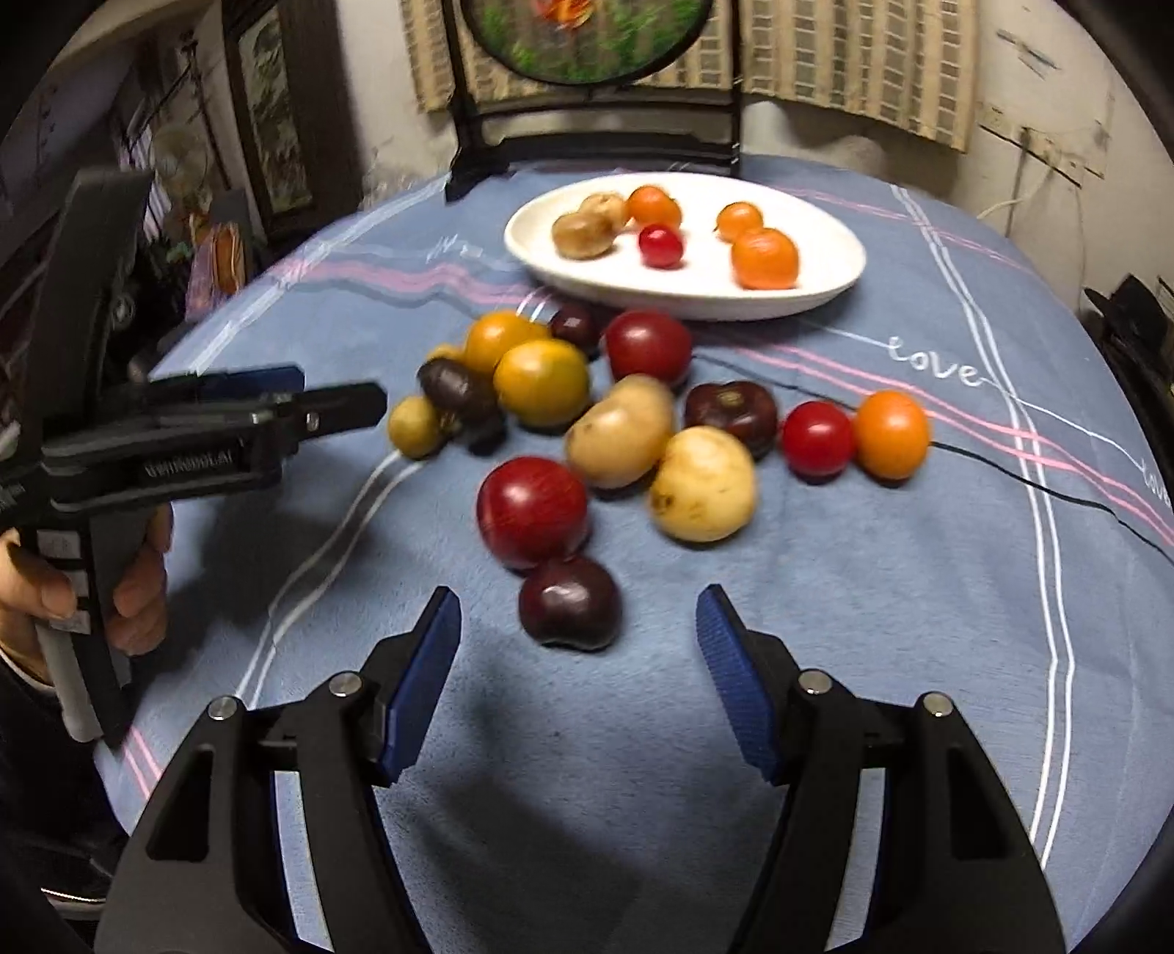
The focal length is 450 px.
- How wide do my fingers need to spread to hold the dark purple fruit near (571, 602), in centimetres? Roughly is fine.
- 3 cm.
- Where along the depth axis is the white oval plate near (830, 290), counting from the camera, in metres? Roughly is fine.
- 0.20 m.
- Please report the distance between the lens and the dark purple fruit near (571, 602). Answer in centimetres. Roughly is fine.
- 13 cm.
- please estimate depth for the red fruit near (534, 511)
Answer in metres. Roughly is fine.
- 0.14 m.
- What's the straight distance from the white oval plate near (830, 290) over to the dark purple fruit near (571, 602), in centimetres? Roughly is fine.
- 21 cm.
